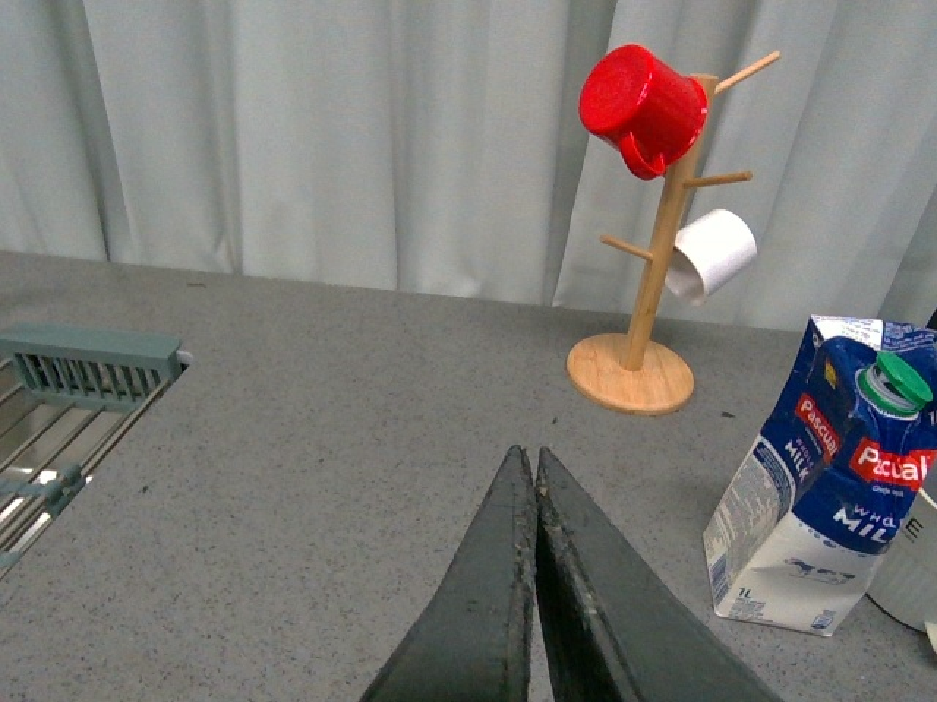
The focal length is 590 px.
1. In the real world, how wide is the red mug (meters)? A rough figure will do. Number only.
0.07
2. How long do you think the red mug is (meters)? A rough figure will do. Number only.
0.09
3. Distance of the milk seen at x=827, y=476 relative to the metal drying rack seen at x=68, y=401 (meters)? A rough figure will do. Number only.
0.69
